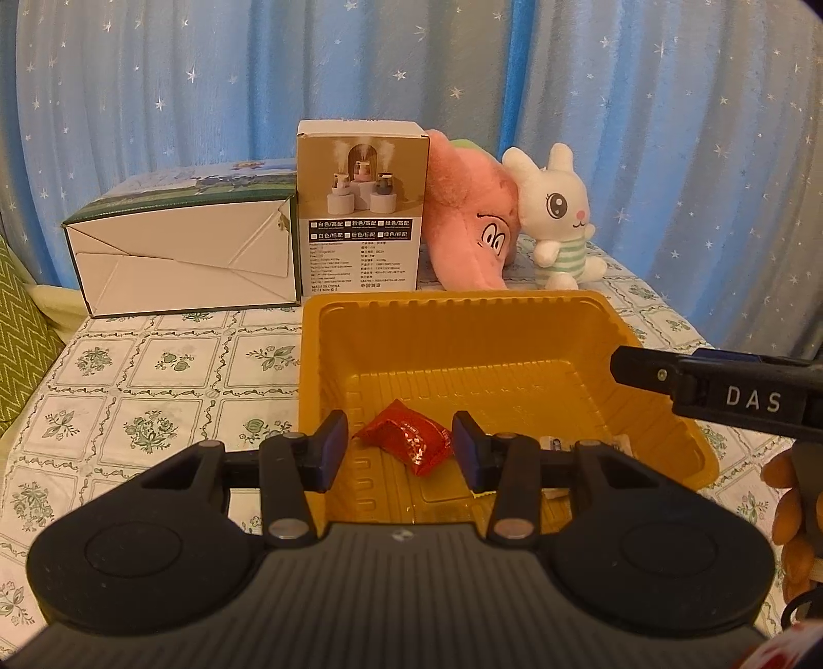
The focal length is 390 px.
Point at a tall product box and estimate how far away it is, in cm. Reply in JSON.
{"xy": [361, 173], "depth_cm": 36.1}
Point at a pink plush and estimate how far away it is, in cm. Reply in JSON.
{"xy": [469, 205], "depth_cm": 42.1}
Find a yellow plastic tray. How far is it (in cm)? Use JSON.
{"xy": [524, 361], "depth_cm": 35.0}
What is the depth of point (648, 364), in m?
0.15
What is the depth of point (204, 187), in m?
0.36
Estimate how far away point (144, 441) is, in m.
0.24
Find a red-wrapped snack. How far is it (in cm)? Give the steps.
Pixel: (404, 433)
Opposite edges: (394, 456), (421, 414)
Span in the image = sqrt((421 - 394)^2 + (456 - 414)^2) = 50 px
Physical span: about 3.4 cm
Depth = focal length * physical span / span in the image = 390 * 3.4 / 50 = 26.5 cm
